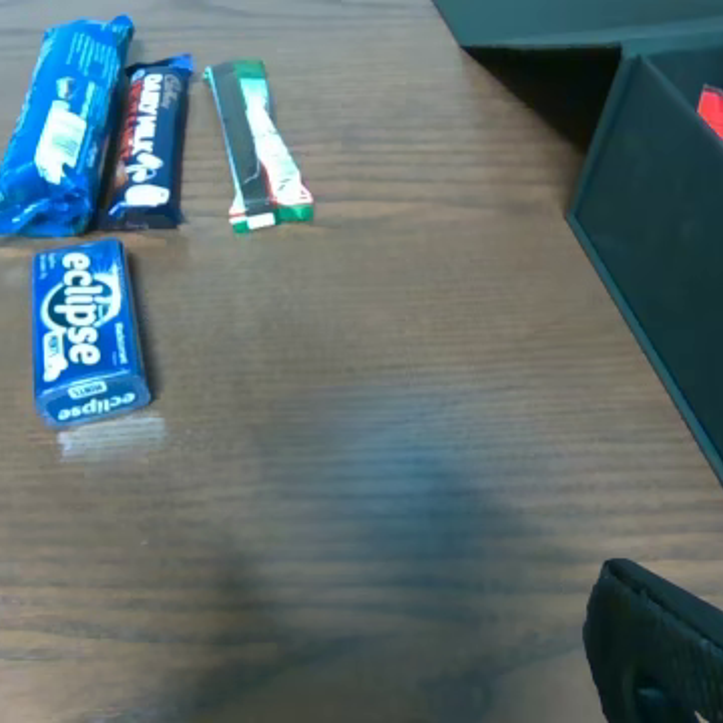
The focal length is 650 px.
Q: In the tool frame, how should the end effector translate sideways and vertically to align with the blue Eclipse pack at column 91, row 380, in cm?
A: left 6.8 centimetres, then down 3.6 centimetres
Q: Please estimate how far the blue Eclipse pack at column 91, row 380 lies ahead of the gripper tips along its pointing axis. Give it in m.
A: 0.136 metres
